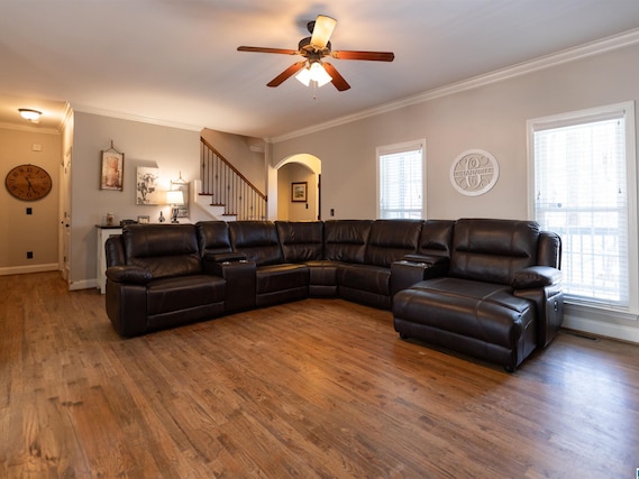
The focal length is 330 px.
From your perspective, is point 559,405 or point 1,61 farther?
point 1,61

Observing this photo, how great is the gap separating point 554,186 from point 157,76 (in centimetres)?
457

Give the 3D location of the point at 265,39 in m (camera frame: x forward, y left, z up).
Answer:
(3.12, 0.51, 1.87)

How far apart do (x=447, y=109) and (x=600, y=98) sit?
154 centimetres

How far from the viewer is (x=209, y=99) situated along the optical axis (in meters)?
4.66

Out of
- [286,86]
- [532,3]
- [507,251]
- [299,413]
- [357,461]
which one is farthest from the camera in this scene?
[286,86]

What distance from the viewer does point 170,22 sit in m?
2.82

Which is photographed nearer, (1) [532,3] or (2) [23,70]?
(1) [532,3]

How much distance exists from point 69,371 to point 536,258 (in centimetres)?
404

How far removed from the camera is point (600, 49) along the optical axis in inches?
128

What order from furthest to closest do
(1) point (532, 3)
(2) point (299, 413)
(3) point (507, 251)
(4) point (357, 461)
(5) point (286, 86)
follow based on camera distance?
(5) point (286, 86), (3) point (507, 251), (1) point (532, 3), (2) point (299, 413), (4) point (357, 461)

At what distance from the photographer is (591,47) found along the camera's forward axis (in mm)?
3280

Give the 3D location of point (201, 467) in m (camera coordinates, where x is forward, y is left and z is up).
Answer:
(1.48, 0.53, -1.02)

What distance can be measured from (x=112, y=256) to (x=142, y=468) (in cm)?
255

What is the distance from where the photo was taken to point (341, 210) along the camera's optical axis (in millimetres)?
5843

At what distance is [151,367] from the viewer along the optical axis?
245cm

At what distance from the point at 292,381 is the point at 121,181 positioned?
472cm

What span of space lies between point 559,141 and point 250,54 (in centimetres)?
327

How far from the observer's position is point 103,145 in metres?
5.14

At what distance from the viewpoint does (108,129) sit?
17.0 ft

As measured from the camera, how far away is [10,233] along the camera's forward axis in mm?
6051

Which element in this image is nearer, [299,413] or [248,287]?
[299,413]

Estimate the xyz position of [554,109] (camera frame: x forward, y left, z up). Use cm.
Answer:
(355, -240, 134)
